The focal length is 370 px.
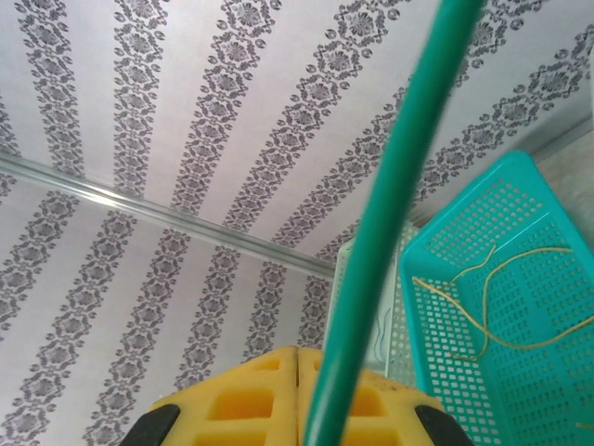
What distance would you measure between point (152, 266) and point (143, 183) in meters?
0.195

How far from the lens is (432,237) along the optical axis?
1.910ft

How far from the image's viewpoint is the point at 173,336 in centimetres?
81.9

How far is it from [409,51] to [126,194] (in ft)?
2.331

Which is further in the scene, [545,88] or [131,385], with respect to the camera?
[131,385]

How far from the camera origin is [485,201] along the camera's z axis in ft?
1.697

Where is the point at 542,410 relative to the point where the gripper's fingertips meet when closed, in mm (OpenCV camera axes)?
(289, 181, 334)

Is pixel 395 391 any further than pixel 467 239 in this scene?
No

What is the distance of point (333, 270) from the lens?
3.405 feet

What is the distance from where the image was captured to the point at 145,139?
71.2 centimetres

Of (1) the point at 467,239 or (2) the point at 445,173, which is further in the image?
(2) the point at 445,173

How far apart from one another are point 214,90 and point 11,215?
0.563 m

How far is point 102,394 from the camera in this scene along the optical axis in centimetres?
72.0

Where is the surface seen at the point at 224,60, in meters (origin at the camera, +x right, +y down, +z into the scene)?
(-0.108, -0.246, 0.538)

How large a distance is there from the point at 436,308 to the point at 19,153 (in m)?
0.924

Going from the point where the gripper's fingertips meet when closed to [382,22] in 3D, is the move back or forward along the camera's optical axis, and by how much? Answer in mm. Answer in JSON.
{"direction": "forward", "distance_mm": 363}

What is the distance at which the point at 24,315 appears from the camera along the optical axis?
72.2 cm

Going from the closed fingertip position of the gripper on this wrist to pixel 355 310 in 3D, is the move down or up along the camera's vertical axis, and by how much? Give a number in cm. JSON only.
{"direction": "up", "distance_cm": 2.5}

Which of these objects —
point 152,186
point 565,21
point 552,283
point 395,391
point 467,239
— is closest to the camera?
point 395,391

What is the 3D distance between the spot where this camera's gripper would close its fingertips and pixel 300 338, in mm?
883

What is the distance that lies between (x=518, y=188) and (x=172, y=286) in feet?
2.395

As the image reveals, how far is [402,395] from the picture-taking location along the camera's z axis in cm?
6.7

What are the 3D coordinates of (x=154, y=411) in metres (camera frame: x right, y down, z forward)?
(-0.025, 0.032, 0.062)

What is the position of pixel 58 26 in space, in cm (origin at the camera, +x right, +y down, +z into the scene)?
(-35.2, -29.5, 53.2)

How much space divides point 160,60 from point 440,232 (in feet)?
1.667

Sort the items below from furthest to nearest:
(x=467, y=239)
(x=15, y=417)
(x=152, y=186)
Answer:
1. (x=152, y=186)
2. (x=15, y=417)
3. (x=467, y=239)

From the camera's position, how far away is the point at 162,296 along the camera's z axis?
2.774 ft
